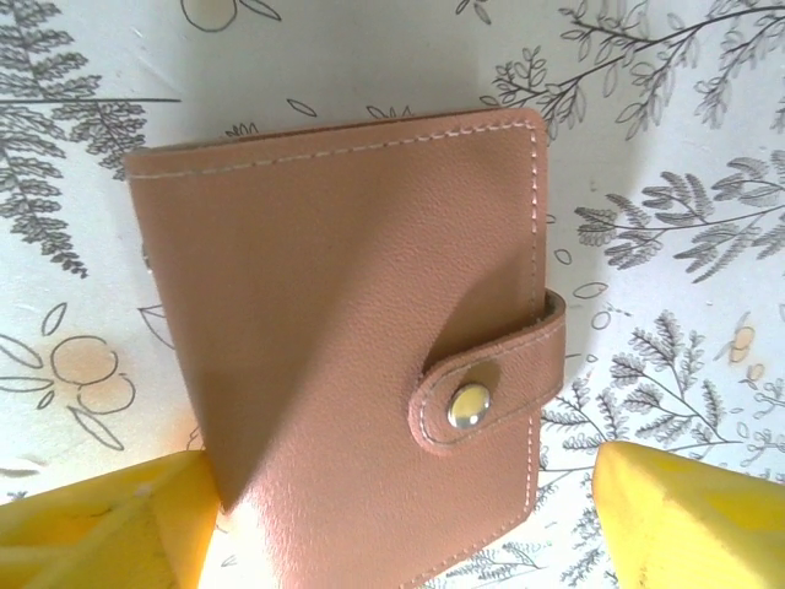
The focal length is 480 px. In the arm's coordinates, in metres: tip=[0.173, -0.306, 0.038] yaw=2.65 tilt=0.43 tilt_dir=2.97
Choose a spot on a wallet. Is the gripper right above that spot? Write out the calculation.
Wallet: at (366, 324)
Where the gripper would land: (400, 461)
Offset right in the image: about -0.006 m
Offset up in the image: about 0.032 m
Image right, in the arm's axes = (cos(yaw), sin(yaw)) = (cos(2.65), sin(2.65)) = (-0.882, 0.472)
Image up, in the arm's axes = (-sin(yaw), cos(yaw)) = (-0.472, -0.882)
Move = offset right * image right + offset up * image up = -0.006 * (-0.882, 0.472) + 0.032 * (-0.472, -0.882) = (-0.010, -0.031) m
Target = tip + move = (0.173, -0.306) + (-0.010, -0.031) = (0.163, -0.337) m
Distance to move = sqrt((-0.010)^2 + (-0.031)^2) = 0.033 m
Lined up (within 0.02 m)? 0.033 >= 0.02, so no
